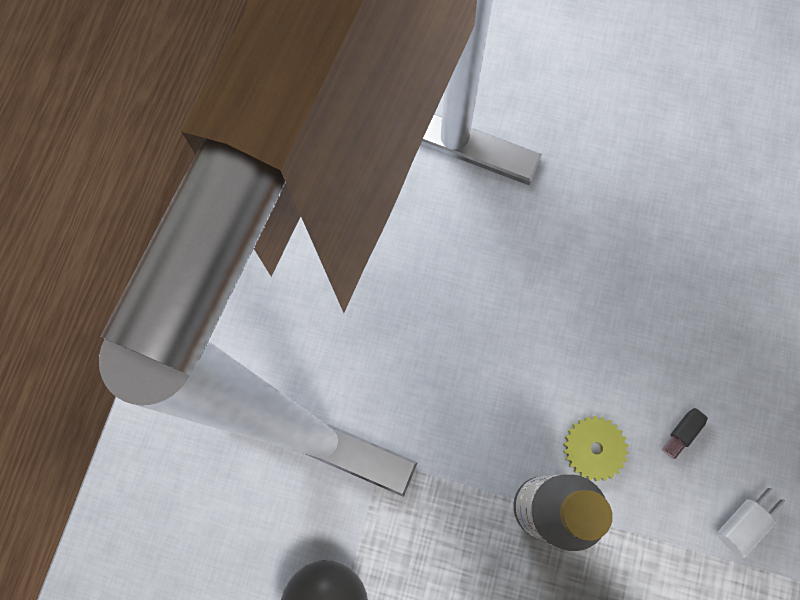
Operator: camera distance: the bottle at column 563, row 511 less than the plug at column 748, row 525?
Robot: Yes.
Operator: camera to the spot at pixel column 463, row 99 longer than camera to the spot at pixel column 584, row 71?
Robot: No.
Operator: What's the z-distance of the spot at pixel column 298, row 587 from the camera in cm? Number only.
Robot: 54.3
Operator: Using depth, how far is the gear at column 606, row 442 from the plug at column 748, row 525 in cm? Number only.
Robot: 12.4
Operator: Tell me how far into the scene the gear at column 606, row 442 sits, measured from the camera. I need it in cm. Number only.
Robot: 61.4
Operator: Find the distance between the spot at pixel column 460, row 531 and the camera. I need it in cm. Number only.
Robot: 60.5
